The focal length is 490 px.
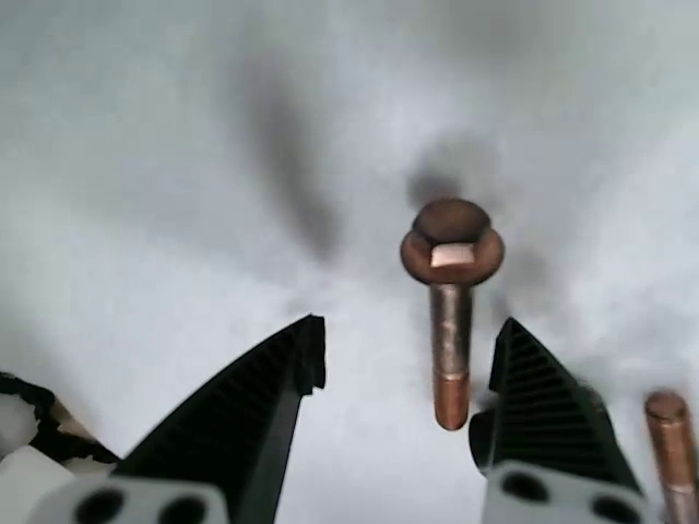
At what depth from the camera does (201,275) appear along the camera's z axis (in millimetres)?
146

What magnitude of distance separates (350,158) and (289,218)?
0.02 meters

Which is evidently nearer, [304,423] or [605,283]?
[605,283]

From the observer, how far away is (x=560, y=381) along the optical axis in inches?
4.01

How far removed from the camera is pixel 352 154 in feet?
0.36

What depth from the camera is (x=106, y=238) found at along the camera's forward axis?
0.15 metres

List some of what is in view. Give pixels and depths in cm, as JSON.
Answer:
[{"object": "bolt", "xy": [452, 317], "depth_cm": 10.9}]

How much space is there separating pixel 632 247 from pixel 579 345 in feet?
0.10

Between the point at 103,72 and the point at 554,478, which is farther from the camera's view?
the point at 103,72

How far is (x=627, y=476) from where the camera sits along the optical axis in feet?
0.26

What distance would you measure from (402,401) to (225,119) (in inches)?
3.84

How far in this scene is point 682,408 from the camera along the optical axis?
116mm

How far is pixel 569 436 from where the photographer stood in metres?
0.09

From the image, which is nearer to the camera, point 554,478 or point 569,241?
point 554,478

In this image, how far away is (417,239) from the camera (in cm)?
9.9

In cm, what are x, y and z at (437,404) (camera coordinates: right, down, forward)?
(2.4, 3.8, 13.3)

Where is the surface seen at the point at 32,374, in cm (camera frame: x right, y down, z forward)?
(-13.3, 4.7, 20.9)

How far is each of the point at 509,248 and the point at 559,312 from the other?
0.02m
